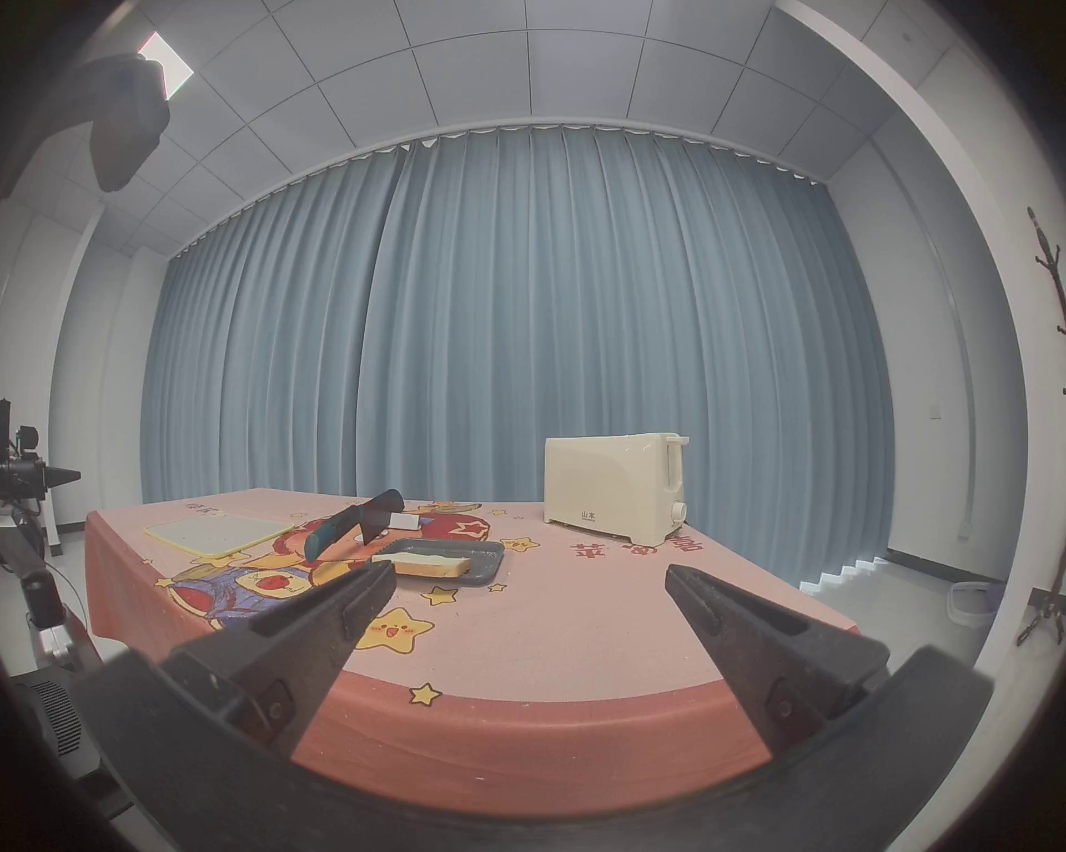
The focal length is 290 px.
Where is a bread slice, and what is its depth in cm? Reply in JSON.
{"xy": [408, 563], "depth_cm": 25.4}
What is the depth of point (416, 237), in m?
1.247
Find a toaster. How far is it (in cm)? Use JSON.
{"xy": [605, 483], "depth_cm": 42.5}
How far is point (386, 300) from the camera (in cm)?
124.4
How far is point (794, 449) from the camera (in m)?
1.159
